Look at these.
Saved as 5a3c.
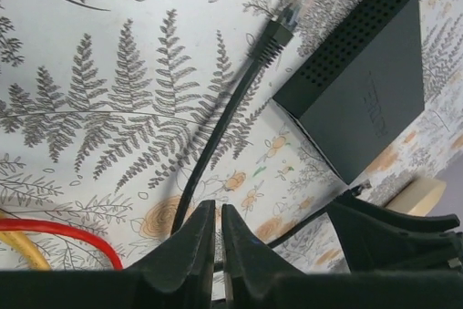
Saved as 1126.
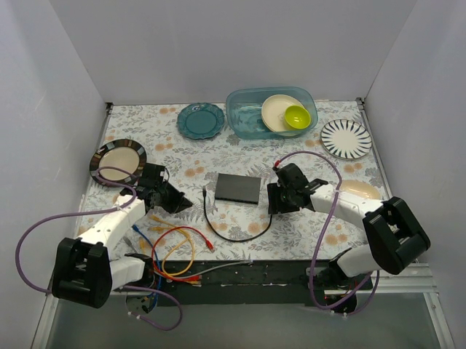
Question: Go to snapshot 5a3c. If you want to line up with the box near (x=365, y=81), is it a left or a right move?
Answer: right

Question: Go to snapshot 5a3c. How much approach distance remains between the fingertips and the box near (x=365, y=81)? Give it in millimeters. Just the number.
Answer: 109

